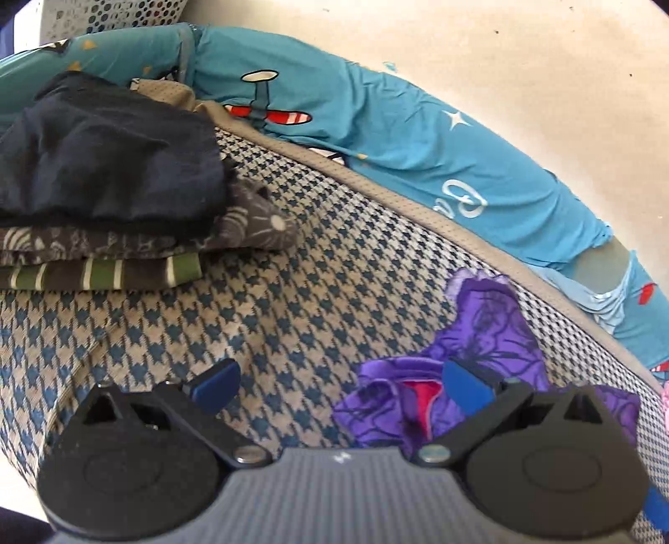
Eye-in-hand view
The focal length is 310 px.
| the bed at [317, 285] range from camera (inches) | 12 |
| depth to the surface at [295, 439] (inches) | 8 |
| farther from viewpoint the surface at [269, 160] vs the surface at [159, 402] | surface at [269, 160] |
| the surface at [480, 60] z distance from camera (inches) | 15 |
